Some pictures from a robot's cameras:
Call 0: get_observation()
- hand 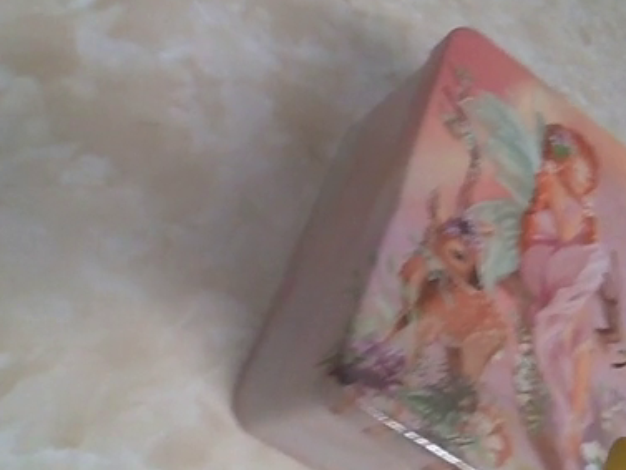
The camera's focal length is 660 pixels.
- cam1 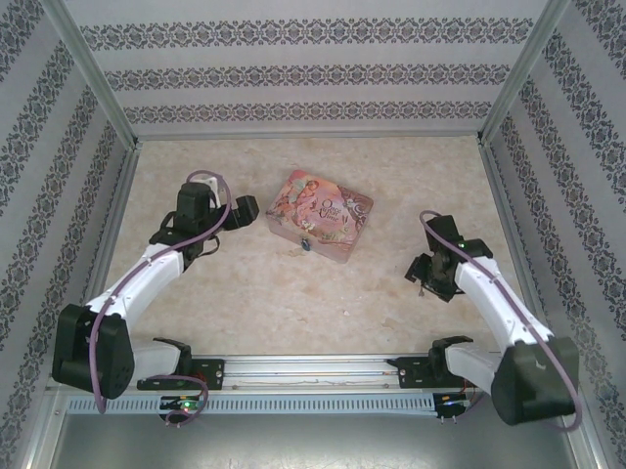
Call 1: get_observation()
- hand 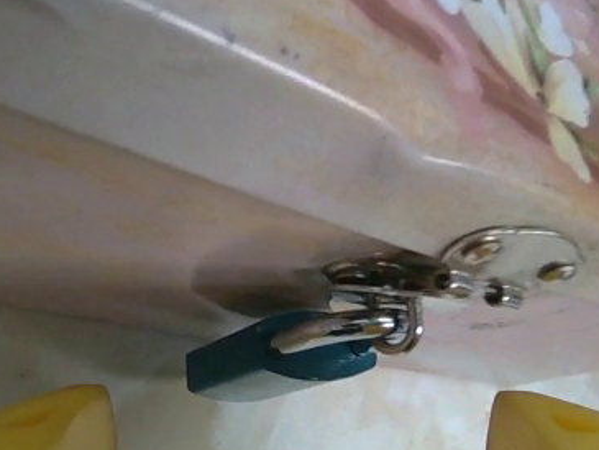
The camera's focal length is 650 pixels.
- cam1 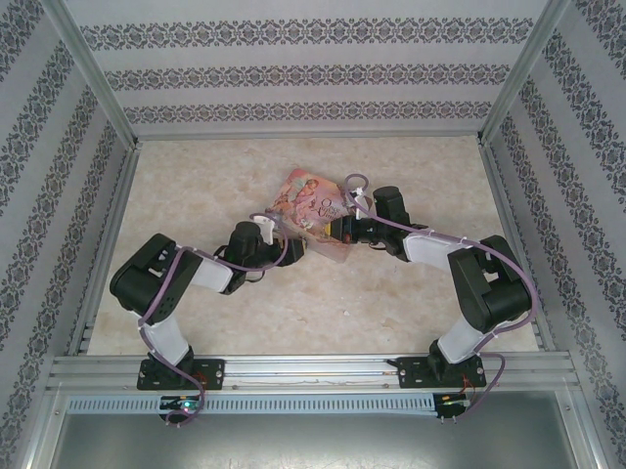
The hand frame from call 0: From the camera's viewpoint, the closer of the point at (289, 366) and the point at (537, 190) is the point at (289, 366).
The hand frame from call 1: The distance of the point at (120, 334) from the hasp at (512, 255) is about 3.1 in.
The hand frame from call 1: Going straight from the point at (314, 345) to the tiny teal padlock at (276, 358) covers 0.3 in.
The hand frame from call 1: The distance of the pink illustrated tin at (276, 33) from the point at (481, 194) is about 1.1 in.
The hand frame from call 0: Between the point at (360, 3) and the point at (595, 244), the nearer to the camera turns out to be the point at (595, 244).
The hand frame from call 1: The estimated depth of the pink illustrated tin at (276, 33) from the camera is 2.0 in.
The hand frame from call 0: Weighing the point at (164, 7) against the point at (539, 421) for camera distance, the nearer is the point at (539, 421).
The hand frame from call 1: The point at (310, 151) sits 2.3 in from the camera.
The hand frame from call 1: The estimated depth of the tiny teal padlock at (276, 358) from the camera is 3.9 in.
